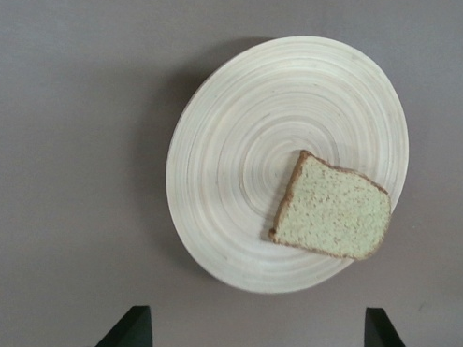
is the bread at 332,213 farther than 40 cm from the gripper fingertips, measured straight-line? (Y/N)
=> N.
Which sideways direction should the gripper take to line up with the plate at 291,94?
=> right
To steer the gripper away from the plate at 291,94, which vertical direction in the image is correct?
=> down
